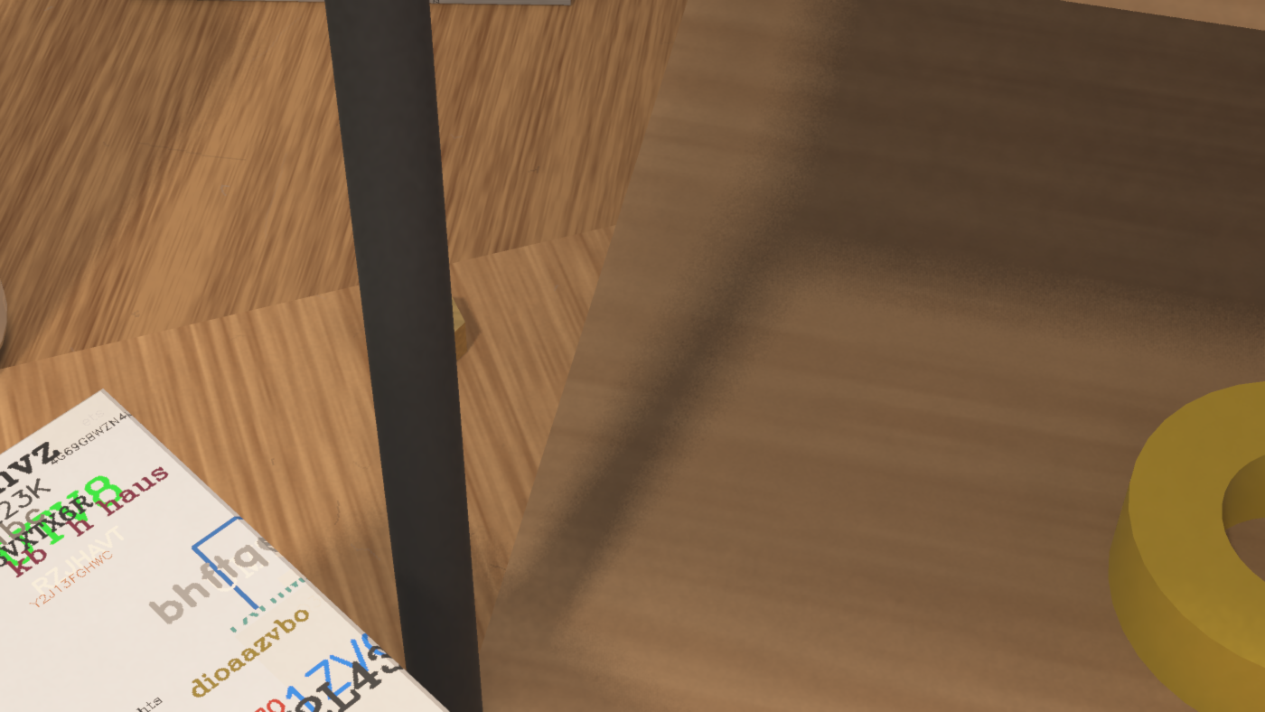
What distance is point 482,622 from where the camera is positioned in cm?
36.9

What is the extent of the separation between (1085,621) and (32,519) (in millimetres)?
183

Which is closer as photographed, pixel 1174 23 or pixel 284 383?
pixel 284 383

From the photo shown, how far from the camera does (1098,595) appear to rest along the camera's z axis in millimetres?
367

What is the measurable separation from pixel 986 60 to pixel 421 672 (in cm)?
20.4

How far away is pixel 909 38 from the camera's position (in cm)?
46.2

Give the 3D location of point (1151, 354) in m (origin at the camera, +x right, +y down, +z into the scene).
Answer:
(0.097, 0.000, 0.403)

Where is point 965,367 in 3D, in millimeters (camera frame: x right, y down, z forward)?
(62, 2, 401)

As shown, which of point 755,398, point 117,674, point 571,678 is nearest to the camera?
point 117,674

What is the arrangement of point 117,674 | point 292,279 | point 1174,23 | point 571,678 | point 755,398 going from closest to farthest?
1. point 117,674
2. point 571,678
3. point 755,398
4. point 292,279
5. point 1174,23

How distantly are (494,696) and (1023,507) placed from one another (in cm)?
9.9

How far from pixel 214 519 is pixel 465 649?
70mm

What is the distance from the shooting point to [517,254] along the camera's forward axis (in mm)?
426

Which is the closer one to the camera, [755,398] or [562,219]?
[755,398]

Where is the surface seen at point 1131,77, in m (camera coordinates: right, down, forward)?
(0.105, -0.058, 0.454)

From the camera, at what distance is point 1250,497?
0.372m

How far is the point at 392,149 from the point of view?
241 mm

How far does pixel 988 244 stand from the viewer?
16.60 inches

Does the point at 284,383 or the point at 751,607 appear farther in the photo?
the point at 284,383

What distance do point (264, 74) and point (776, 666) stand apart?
18.5 centimetres

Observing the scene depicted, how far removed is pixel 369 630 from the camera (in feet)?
1.205

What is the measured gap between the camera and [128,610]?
9.87 inches
